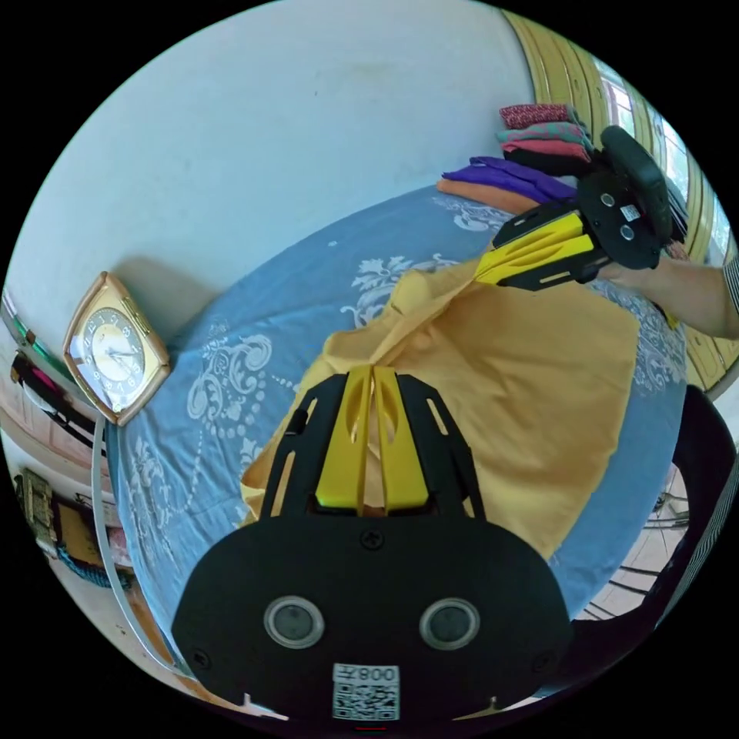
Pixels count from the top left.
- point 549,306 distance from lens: 47.0 cm
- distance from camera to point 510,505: 31.7 cm
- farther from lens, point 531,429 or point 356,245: point 356,245
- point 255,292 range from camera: 81.6 cm
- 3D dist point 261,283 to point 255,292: 5.2 cm
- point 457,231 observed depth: 72.7 cm
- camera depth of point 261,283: 83.6 cm
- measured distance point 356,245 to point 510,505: 97.9 cm
